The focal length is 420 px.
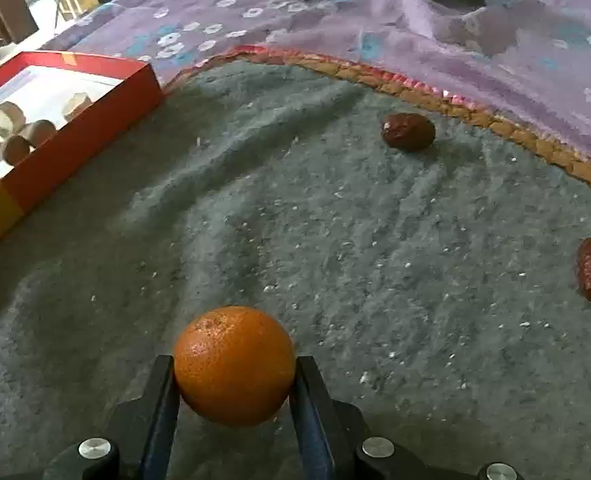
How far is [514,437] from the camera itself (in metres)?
0.122

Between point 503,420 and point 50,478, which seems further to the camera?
point 503,420

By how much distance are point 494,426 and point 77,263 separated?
0.194 metres

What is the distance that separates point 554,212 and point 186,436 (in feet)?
0.629

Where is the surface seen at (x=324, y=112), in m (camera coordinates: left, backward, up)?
(-0.018, -0.230, 0.072)

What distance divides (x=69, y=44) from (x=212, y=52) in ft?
0.740

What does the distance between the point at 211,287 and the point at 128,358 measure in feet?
0.149

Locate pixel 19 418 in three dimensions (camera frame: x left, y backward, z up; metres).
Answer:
(0.114, -0.135, -0.076)

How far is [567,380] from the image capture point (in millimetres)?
131

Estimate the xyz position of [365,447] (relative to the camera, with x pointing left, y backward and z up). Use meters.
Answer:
(-0.016, -0.077, -0.042)

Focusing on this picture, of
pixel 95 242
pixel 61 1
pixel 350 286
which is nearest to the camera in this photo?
pixel 350 286

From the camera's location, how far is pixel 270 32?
1.052 feet

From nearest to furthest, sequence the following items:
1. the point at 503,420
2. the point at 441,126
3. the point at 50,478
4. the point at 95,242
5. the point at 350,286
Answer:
1. the point at 50,478
2. the point at 503,420
3. the point at 350,286
4. the point at 95,242
5. the point at 441,126

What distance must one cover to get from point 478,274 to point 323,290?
2.61 inches

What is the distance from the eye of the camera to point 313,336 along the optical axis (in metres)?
0.153

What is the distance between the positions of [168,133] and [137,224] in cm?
7.3

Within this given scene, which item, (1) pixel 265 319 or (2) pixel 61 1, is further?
(2) pixel 61 1

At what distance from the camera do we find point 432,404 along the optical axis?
0.437 feet

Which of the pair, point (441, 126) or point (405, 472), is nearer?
point (405, 472)

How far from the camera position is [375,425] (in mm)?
131

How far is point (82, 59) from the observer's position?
11.55 inches

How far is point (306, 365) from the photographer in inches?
4.31

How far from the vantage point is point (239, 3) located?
0.383 m
